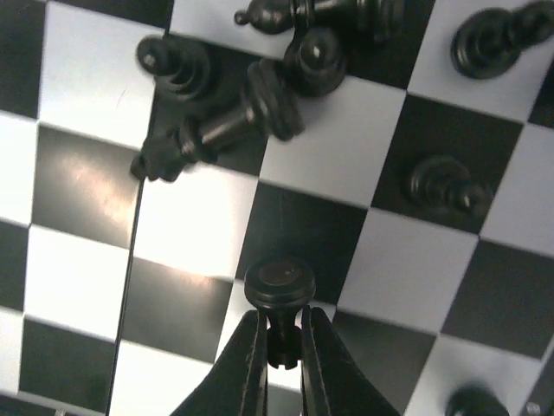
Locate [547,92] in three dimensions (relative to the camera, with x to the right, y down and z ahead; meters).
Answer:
(0.069, -0.029, 0.084)

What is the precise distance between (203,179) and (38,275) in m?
0.06

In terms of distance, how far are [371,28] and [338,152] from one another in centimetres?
3.0

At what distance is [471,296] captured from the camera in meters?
0.10

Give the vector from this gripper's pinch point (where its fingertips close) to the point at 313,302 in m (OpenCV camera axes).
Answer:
(0.009, -0.005, 0.006)

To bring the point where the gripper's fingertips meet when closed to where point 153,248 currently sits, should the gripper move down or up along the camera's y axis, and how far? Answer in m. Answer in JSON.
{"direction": "up", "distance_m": 0.022}

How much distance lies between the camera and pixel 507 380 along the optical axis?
10.2cm

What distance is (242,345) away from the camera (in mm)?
69

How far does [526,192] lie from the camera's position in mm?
90

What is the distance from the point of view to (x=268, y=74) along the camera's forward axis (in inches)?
2.82

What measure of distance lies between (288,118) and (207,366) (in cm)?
8.3

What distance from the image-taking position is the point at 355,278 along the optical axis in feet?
0.32

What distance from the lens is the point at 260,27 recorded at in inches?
3.05

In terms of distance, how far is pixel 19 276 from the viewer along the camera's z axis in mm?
106

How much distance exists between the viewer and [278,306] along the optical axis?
82 millimetres

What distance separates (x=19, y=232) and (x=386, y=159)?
0.11 m

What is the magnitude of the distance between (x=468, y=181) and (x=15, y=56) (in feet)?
0.39

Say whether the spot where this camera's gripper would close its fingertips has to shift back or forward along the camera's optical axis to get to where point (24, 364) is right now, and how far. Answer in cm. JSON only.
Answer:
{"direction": "forward", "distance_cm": 1.9}

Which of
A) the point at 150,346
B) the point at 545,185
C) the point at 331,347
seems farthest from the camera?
the point at 150,346

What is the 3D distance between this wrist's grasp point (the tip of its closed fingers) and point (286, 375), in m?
0.02

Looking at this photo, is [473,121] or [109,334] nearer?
[473,121]

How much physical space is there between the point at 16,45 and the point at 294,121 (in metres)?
0.08

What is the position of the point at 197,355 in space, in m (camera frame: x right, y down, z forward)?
(-0.024, 0.047, 0.108)

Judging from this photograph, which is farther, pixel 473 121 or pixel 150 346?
pixel 150 346

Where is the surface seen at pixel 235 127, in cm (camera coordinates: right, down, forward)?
(-0.9, -1.9, 7.8)

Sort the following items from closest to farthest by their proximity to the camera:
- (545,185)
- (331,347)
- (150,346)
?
(331,347) < (545,185) < (150,346)

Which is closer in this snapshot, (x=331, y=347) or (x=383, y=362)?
(x=331, y=347)
